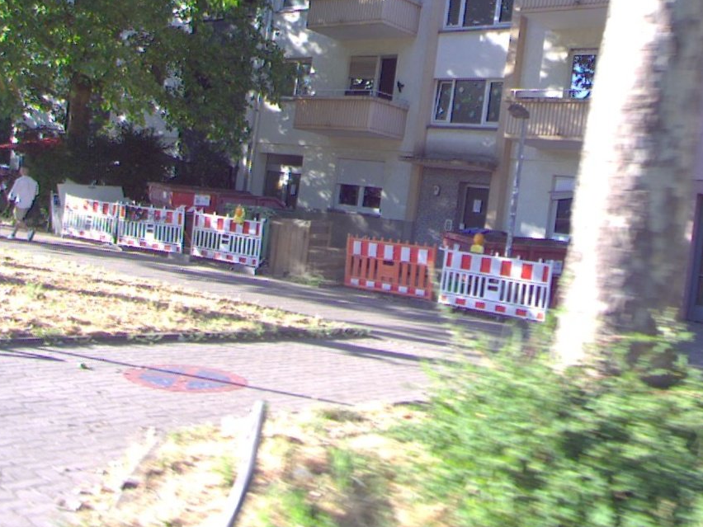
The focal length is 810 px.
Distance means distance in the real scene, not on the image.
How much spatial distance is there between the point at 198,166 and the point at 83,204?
837 cm

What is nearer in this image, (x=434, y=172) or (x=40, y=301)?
(x=40, y=301)

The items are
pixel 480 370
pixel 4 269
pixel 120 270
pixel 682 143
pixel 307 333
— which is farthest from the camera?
pixel 120 270

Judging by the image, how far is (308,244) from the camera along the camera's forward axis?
17024 mm

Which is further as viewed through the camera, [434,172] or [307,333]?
[434,172]

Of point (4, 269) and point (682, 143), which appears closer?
point (682, 143)

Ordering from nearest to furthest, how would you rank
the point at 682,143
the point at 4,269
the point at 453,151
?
the point at 682,143 < the point at 4,269 < the point at 453,151

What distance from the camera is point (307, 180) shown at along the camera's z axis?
24773 mm

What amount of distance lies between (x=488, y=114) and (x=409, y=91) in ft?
9.24

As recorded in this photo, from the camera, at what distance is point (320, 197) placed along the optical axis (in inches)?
957

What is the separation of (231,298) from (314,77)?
520 inches

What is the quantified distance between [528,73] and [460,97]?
9.85ft

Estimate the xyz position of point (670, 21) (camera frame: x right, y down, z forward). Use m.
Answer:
(1.40, -1.03, 3.43)

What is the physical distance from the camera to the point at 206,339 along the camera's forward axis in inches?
346

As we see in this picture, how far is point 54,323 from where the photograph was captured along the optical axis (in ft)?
27.0

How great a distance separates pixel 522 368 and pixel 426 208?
12.1 m

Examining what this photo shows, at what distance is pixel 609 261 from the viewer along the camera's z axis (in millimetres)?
3583

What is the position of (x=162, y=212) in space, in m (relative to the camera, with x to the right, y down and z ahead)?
(-4.29, -1.14, 19.13)

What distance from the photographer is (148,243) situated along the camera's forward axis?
1940 cm

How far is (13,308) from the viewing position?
8526mm

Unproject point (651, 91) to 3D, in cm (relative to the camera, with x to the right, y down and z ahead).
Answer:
(133, -73, 347)

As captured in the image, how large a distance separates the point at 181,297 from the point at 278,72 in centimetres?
1084

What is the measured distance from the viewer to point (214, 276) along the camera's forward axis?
16553mm
